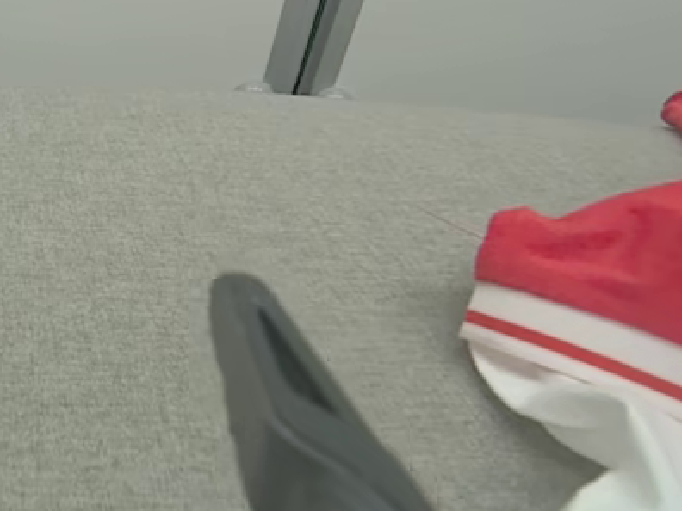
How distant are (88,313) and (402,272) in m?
0.107

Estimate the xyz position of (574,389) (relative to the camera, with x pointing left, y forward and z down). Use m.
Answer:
(-0.055, 0.234, 0.033)

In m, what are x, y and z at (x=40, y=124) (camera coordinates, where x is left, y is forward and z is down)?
(0.115, 0.319, -0.052)

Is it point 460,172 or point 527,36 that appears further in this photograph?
point 527,36

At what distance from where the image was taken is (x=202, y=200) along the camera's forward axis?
0.298 metres

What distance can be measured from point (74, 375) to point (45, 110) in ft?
0.530

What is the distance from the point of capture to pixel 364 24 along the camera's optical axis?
0.738 metres

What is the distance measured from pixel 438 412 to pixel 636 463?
0.157 ft

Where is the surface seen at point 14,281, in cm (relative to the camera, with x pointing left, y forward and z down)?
(9.1, 23.0, 0.8)

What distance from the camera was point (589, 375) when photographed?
0.796 ft

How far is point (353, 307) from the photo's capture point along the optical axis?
267mm

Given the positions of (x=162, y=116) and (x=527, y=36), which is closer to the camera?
(x=162, y=116)

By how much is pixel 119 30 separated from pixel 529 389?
0.519 metres

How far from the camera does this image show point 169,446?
0.655ft

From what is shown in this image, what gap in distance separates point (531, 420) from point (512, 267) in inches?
1.60

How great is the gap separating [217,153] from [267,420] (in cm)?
26.2

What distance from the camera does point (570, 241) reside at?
25.3 centimetres

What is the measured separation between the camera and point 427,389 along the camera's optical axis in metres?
0.245

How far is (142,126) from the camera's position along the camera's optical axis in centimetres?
34.1

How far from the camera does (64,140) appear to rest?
31.3 centimetres
